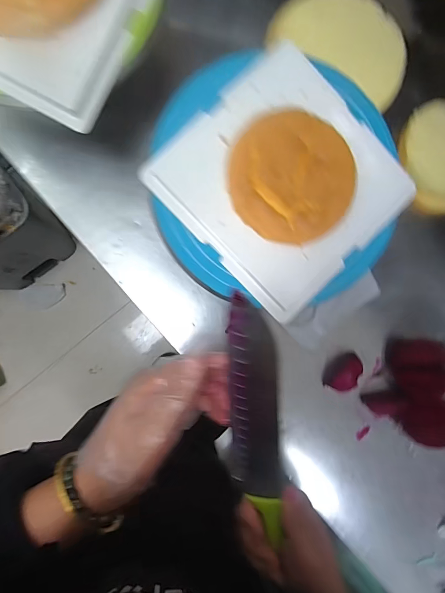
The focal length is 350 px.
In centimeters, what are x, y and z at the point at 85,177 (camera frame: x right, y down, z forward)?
(-20.1, -17.5, 54.2)

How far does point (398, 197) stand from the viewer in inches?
16.79

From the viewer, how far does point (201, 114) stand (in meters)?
0.415

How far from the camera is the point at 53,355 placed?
1330mm

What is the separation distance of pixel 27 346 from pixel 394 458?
1.242 m

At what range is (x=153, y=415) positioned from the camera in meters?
0.238

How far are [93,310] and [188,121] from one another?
1058 mm

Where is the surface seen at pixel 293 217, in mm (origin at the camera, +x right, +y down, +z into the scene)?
(78, -86, 391)

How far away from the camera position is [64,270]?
1303 mm

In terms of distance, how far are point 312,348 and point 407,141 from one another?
352mm

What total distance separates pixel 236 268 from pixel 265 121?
15.7 cm

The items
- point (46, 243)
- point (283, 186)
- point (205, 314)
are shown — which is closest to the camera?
point (283, 186)

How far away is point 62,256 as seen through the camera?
1296mm

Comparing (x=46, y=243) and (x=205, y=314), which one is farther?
(x=46, y=243)

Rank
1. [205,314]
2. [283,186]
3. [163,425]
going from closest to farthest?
[163,425]
[283,186]
[205,314]

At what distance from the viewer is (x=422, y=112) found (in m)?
0.544

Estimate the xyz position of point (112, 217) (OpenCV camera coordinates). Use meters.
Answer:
(-0.165, -0.118, 0.548)

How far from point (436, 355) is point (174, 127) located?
49.1cm

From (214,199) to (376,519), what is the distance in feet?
1.882

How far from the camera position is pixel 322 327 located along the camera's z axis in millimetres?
554

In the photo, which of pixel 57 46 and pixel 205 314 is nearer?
pixel 57 46

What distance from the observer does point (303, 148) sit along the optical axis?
391mm

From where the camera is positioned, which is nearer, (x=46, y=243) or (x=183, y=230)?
(x=183, y=230)
